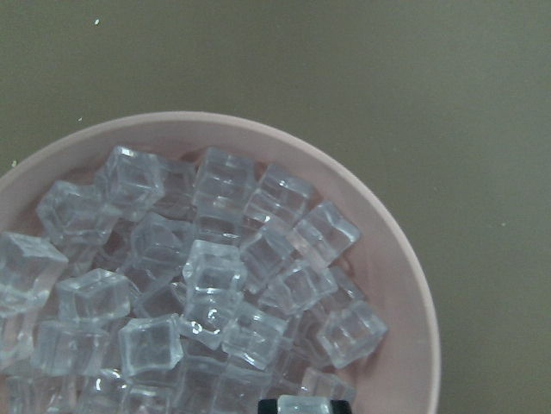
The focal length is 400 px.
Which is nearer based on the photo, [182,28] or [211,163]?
[211,163]

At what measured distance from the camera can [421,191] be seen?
0.850 ft

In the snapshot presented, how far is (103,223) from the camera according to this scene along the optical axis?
0.172 metres

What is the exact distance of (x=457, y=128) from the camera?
26.2 cm

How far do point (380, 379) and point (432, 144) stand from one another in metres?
0.150

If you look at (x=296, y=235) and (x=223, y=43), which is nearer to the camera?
(x=296, y=235)

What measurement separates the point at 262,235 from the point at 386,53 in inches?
6.06

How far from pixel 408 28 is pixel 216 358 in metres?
0.231

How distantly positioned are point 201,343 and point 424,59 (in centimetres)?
22.0

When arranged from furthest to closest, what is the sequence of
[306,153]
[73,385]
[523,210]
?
[523,210]
[73,385]
[306,153]

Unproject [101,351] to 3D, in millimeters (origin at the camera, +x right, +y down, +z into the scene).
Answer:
(-77, 63, 177)

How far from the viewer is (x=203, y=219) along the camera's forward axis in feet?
0.613

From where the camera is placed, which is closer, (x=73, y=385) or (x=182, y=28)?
(x=73, y=385)

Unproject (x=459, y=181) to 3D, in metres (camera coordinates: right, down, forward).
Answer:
(0.120, -0.018, 0.261)

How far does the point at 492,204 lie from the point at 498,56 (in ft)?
0.325

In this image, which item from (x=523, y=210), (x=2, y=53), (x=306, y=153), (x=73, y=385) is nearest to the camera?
(x=306, y=153)

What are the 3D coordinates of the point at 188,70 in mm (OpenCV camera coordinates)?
(-54, -86, 248)

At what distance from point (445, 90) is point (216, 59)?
0.490 ft

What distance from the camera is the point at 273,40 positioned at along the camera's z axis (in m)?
0.253

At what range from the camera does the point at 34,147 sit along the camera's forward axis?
0.240 metres

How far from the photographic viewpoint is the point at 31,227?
16.8cm

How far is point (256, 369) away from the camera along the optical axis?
194 millimetres

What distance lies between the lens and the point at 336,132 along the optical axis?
0.255 metres
